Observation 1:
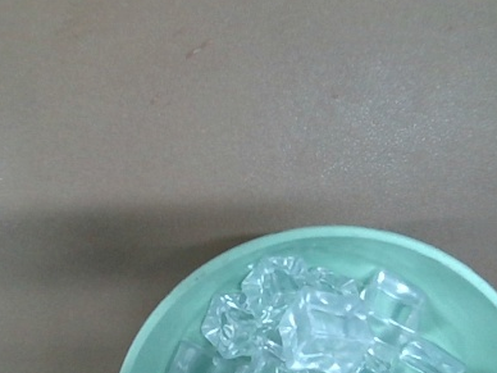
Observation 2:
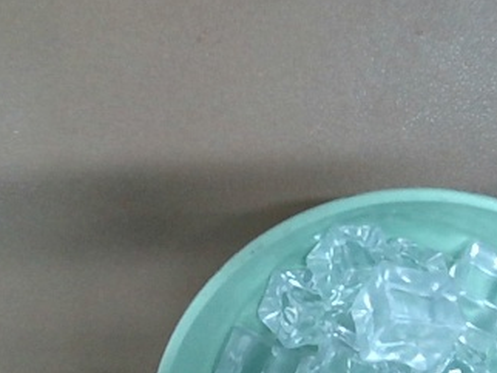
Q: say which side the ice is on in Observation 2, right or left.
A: right
